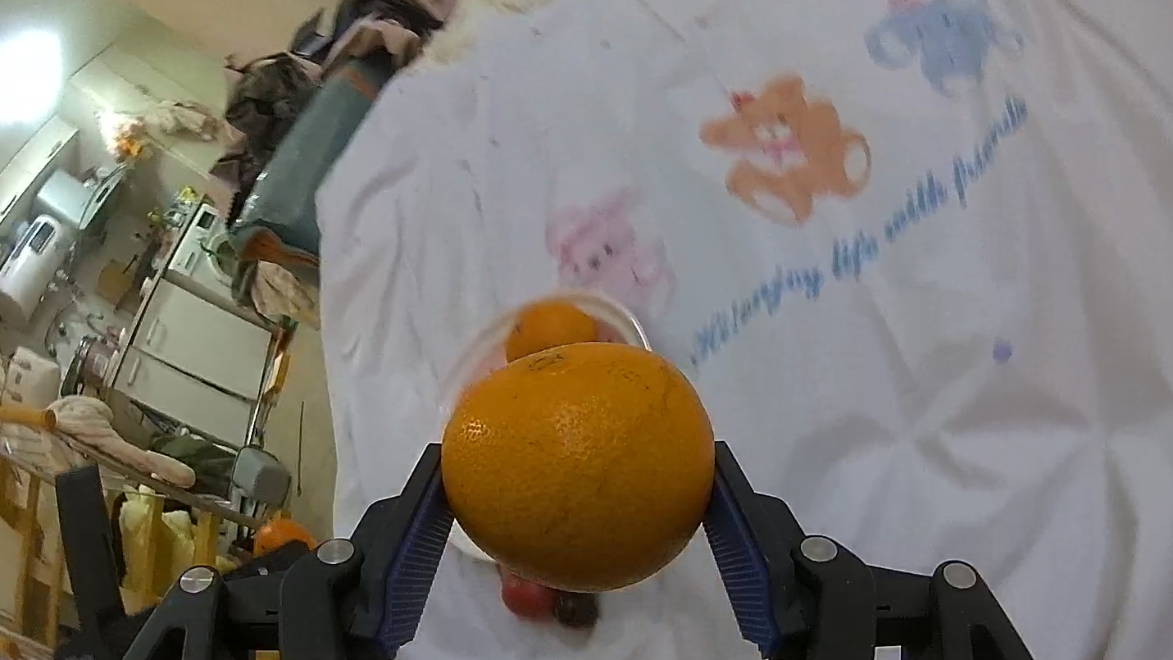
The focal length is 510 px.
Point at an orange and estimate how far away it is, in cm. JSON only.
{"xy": [580, 453], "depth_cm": 9.5}
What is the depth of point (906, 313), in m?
0.221
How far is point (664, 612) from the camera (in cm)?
23.4
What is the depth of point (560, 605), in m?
0.258
